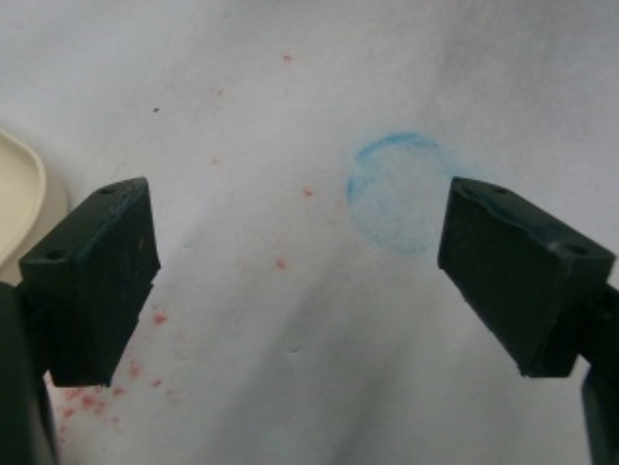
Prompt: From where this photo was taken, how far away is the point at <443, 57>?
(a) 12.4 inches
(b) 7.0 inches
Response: b

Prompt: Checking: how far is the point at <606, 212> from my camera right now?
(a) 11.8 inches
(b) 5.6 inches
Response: b

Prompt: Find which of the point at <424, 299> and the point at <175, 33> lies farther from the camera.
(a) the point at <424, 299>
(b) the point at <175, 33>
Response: b

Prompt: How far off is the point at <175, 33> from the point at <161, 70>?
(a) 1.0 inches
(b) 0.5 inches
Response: a

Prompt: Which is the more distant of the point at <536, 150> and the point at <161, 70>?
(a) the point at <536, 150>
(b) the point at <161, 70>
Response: b

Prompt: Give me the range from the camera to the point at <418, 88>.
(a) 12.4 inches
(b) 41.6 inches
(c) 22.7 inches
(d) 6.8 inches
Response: d

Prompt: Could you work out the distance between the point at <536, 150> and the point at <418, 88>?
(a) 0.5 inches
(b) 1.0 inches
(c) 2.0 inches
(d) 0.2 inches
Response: c

